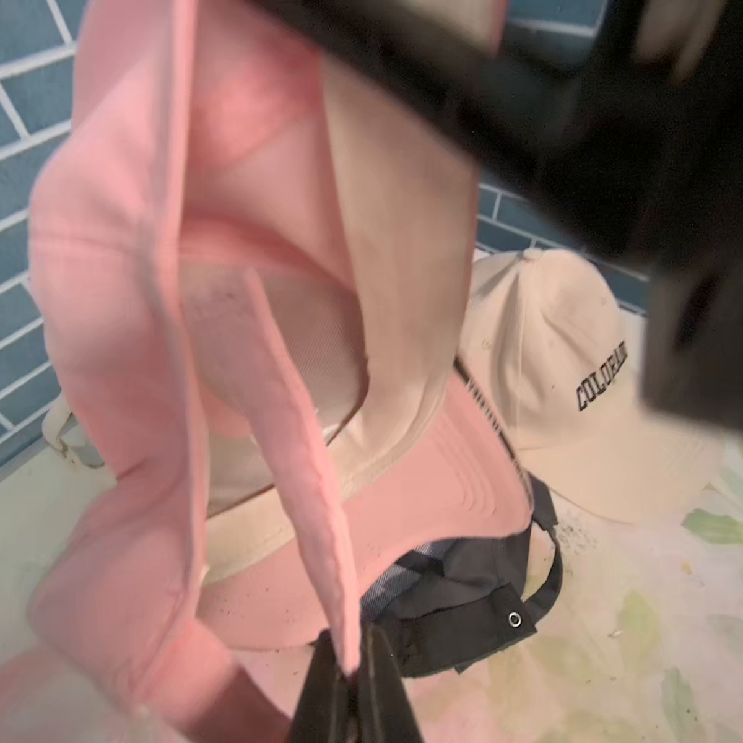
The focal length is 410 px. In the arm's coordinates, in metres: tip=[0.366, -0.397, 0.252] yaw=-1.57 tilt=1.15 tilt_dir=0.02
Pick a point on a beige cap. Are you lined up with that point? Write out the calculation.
Beige cap: at (620, 460)
Spot straight below the gripper: (349, 634)
Gap right in the image ≈ 0.231 m
Gap up in the image ≈ 0.170 m
Image right, in the arm's axes = (cos(yaw), sin(yaw)) = (cos(-1.57), sin(-1.57)) = (0.001, -1.000)
Image up, in the arm's axes = (-sin(yaw), cos(yaw)) = (1.000, 0.001)
Move = gap right × image right + gap up × image up = 0.231 × (0.001, -1.000) + 0.170 × (1.000, 0.001) = (0.170, -0.231) m
Goal = tip + move = (0.366, -0.397) + (0.170, -0.231) = (0.536, -0.628) m
Length of the move = √(0.170² + (-0.231)²) = 0.287 m
Lined up (within 0.02 m)? 0.287 ≥ 0.02, so no
